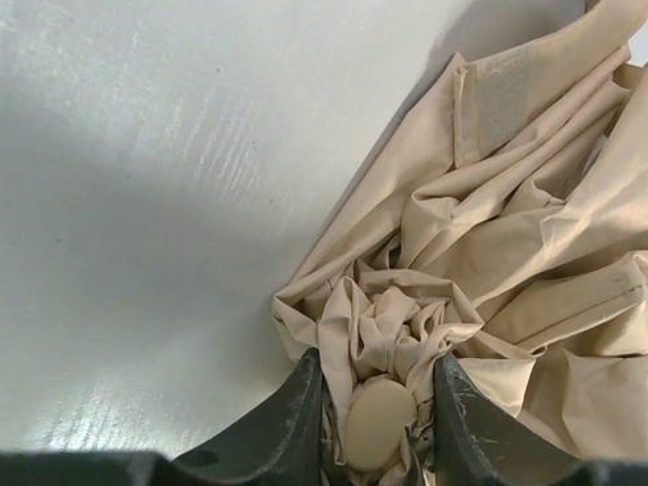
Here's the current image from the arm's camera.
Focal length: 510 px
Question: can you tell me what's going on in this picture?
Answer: a dark two-fingered gripper is closed around the gathered end of some folded beige fabric, which looks like a collapsed umbrella, on a shiny grey surface.

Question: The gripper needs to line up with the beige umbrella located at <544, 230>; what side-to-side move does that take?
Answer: Roughly 2.0 inches right.

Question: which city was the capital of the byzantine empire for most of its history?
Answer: it was constantinople, which is now istanbul.

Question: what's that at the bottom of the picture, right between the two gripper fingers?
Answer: a smooth cream oval cap

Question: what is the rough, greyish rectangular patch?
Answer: looks like a velcro fastener

